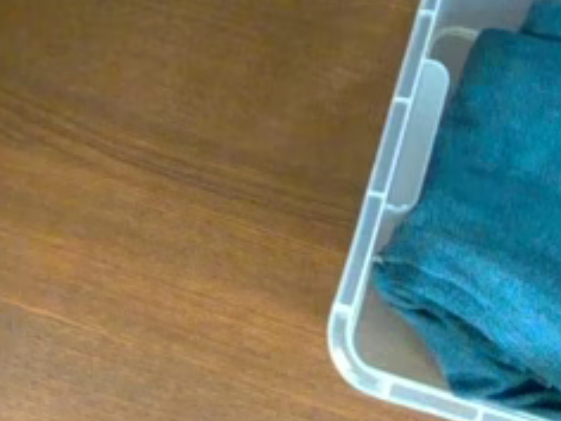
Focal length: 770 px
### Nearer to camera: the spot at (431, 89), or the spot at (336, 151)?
the spot at (431, 89)

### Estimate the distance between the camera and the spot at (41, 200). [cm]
50.7 cm

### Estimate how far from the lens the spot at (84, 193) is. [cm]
50.8 cm

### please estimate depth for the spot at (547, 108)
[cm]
44.7 cm

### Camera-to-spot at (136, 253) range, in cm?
49.8 cm

